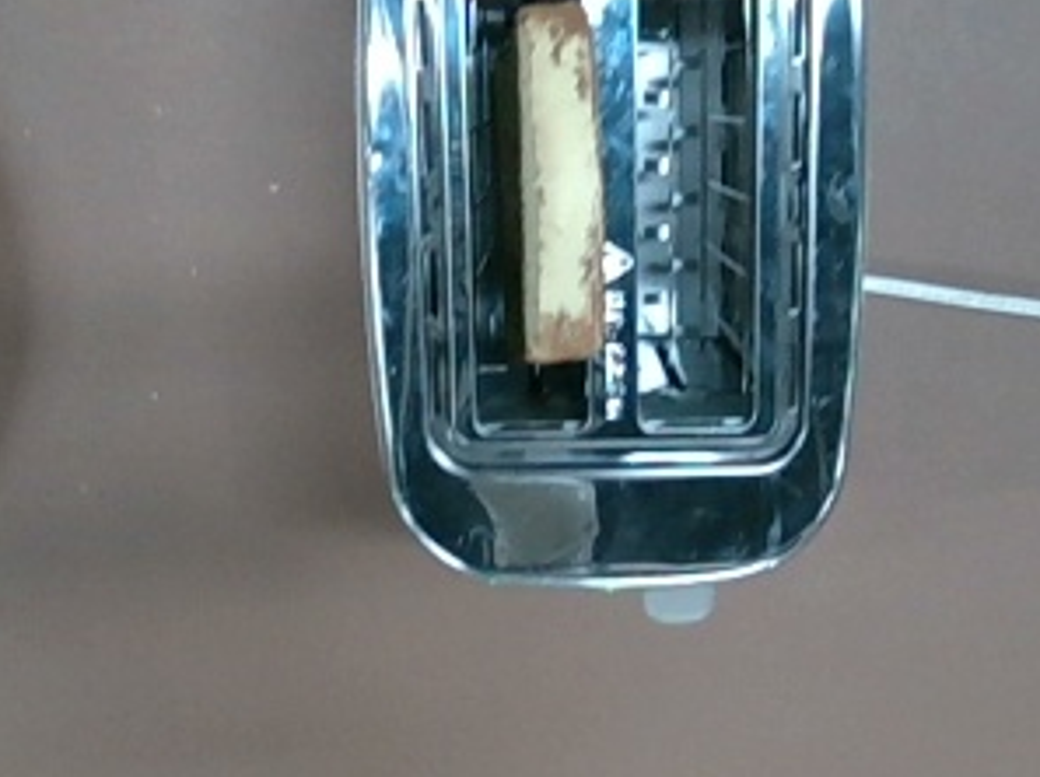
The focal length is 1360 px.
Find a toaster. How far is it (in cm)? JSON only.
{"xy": [611, 180], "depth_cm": 41.5}
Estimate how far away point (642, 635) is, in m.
0.634
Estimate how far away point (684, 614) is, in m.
0.502
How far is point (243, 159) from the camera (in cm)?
59.5
